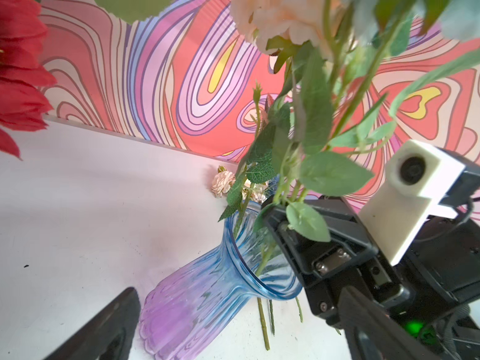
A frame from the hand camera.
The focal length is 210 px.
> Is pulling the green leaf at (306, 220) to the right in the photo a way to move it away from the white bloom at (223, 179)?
Yes
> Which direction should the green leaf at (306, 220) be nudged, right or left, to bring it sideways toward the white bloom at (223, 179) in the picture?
Left
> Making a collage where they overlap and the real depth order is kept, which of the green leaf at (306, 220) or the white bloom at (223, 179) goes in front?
The green leaf
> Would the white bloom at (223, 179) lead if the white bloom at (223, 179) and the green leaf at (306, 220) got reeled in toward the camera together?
No
